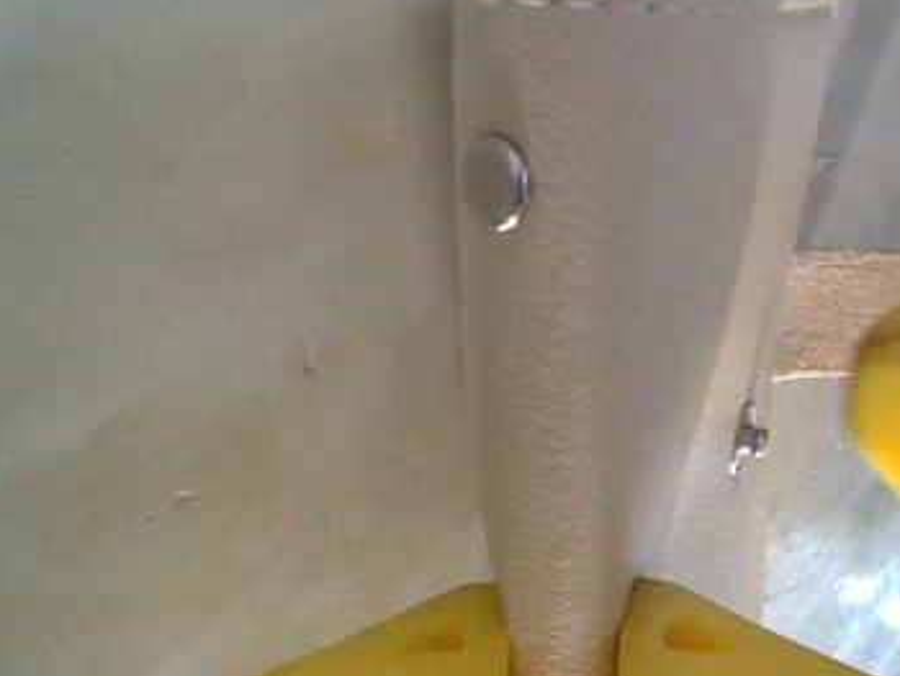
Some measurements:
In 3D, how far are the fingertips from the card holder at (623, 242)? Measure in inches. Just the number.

1.7

